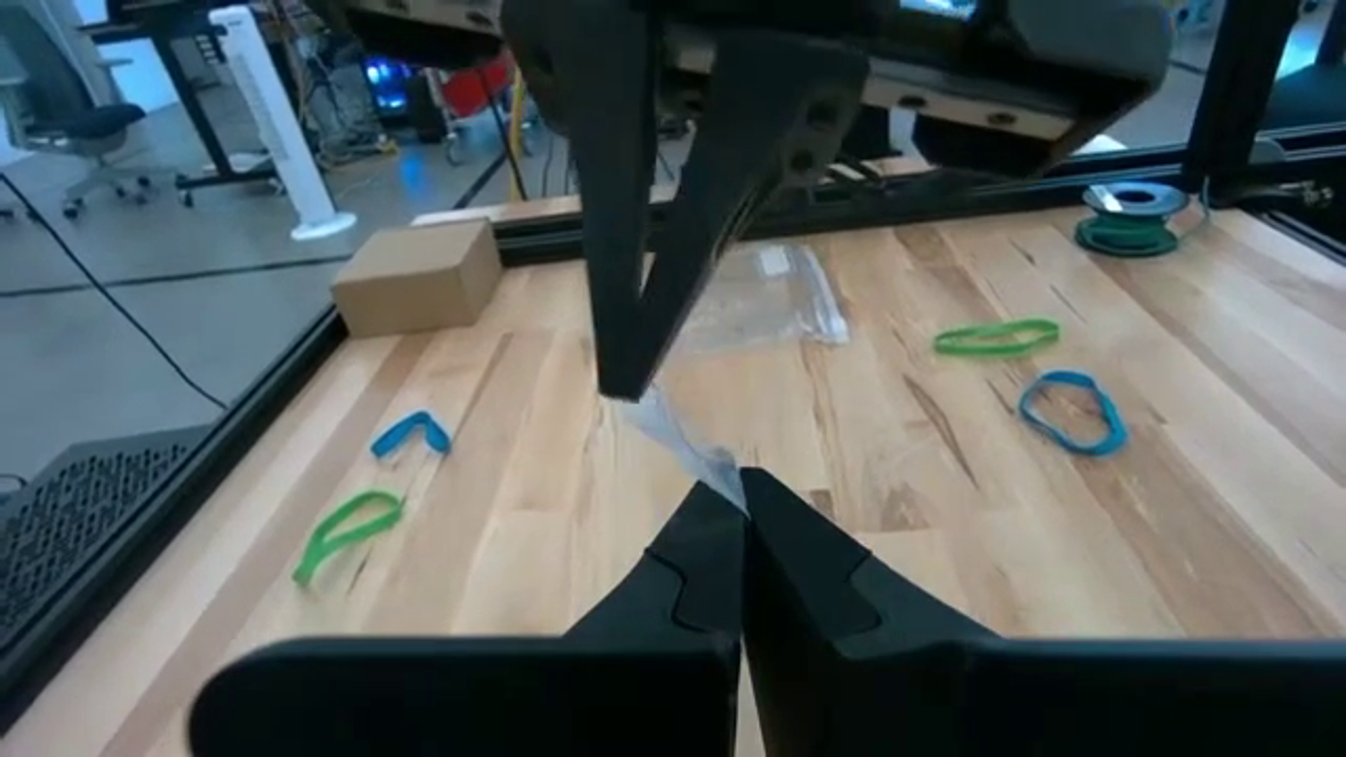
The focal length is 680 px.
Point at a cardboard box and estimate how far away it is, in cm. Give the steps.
Position in the image: (417, 280)
Edges: (334, 288), (501, 269)
Size in pixels = √((501 - 334)² + (288 - 269)²) = 168 px
Physical size ≈ 13.4 cm
Distance = focal length · physical size / size in pixels = 680 · 13.4 / 168 = 54.2 cm
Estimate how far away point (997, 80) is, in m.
0.146
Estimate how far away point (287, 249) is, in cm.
295.2
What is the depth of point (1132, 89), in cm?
13.3
